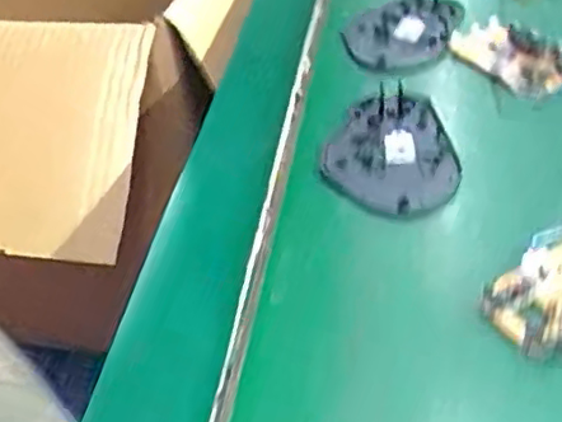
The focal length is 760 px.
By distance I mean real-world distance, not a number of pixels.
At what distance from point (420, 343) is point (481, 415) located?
59mm

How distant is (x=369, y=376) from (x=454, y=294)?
0.08 meters

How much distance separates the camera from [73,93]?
0.57 meters

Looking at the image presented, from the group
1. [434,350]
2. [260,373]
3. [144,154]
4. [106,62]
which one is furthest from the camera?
[144,154]

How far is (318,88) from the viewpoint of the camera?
0.50 meters

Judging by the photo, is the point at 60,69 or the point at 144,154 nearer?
the point at 60,69

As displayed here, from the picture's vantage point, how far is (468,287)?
413 mm

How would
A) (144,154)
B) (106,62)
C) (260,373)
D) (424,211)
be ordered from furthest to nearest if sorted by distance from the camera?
(144,154) > (106,62) > (260,373) > (424,211)

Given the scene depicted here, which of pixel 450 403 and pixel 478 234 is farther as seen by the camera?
pixel 450 403

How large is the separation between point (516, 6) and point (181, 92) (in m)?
0.28

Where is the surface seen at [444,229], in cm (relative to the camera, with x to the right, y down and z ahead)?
(8.6, 1.0, 39.5)

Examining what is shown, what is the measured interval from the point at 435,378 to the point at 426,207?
0.12 metres

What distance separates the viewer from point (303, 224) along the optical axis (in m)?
0.42

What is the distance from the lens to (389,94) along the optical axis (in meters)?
0.47

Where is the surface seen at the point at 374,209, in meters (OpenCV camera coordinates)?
(0.049, -0.001, 0.400)

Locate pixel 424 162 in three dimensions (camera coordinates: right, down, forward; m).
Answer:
(0.079, -0.027, 0.419)

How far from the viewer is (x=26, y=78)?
0.58 metres

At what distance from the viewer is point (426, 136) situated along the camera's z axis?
0.44 m

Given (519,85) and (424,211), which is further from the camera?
(519,85)

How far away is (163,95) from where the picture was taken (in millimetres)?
607

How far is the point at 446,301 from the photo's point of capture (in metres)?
0.42

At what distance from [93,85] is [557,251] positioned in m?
0.35

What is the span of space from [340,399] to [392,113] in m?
0.18
